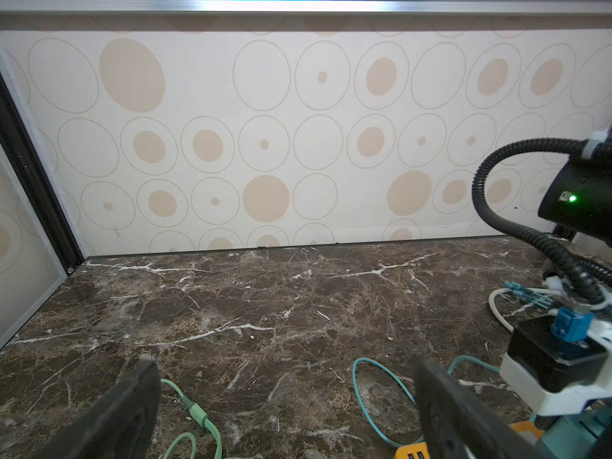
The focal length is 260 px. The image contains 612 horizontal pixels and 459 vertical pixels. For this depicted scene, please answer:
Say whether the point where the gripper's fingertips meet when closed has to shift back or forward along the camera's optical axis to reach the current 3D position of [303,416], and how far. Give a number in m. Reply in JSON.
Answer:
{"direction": "forward", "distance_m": 0.203}

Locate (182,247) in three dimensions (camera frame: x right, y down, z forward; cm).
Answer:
(-29.3, 3.9, 58.3)

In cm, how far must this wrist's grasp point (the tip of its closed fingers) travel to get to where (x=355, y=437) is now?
25.6

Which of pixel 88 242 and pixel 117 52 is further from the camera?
pixel 88 242

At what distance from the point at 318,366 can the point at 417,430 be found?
0.412ft

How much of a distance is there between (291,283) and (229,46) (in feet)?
1.32

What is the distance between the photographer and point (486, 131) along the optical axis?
0.58 meters

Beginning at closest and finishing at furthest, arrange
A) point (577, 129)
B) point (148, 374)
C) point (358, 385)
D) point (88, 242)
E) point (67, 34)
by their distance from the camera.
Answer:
1. point (148, 374)
2. point (358, 385)
3. point (67, 34)
4. point (88, 242)
5. point (577, 129)

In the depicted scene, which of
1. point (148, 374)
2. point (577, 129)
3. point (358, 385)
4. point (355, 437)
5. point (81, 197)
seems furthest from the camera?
point (577, 129)

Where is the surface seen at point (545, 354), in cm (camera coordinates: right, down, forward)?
(13.7, 6.7, 15.9)

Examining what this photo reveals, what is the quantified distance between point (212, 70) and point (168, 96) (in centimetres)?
9.1

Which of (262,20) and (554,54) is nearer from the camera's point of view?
(262,20)

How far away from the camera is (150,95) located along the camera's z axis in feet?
1.45

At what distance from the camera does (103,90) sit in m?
0.42

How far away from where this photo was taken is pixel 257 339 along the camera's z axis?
14.85 inches

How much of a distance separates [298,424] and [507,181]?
67.8 centimetres

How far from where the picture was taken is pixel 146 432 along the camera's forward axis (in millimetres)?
81

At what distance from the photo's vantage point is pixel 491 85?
53.7 cm

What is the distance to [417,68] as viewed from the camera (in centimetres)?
50.0

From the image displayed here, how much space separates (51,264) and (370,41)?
2.475 feet

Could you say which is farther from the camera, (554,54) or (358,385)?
(554,54)

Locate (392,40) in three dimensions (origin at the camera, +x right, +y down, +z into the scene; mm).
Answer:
(151, -314, 470)

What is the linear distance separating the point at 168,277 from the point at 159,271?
2.9 cm

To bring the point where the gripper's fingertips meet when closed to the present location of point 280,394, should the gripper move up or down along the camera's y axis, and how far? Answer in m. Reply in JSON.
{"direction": "down", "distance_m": 0.140}

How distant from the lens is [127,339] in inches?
14.24

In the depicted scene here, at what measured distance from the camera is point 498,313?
442mm

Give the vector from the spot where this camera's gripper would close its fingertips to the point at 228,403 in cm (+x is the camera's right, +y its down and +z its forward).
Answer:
(-8.6, 14.4, 20.7)
